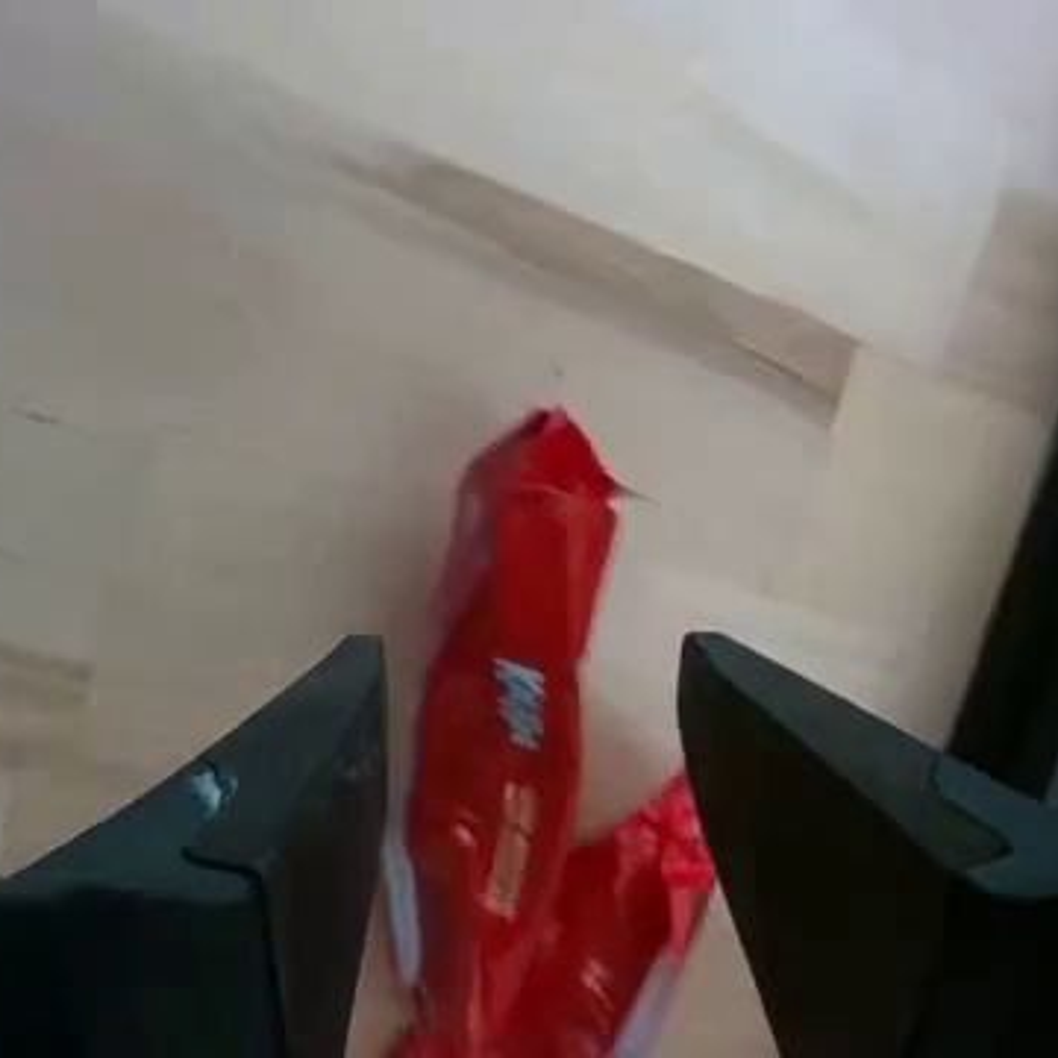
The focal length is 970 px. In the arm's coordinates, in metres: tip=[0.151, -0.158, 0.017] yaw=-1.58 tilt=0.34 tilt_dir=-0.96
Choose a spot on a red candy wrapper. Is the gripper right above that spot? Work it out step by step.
Red candy wrapper: at (495, 936)
Spot straight below the gripper: (534, 663)
Gap right in the picture ≈ -0.004 m
Gap up in the picture ≈ -0.036 m
Picture right, in the arm's axes = (cos(yaw), sin(yaw)) = (cos(-1.58), sin(-1.58)) = (-0.009, -1.000)
Picture up, in the arm's axes = (-sin(yaw), cos(yaw)) = (1.000, -0.009)
Move = gap right × picture right + gap up × picture up = -0.004 × (-0.009, -1.000) + (-0.036) × (1.000, -0.009) = (-0.036, 0.004) m
Goal = tip + move = (0.151, -0.158) + (-0.036, 0.004) = (0.115, -0.154) m
Distance to move = √((-0.036)² + 0.004²) = 0.036 m
Lined up (within 0.02 m)? 0.036 ≥ 0.02, so no
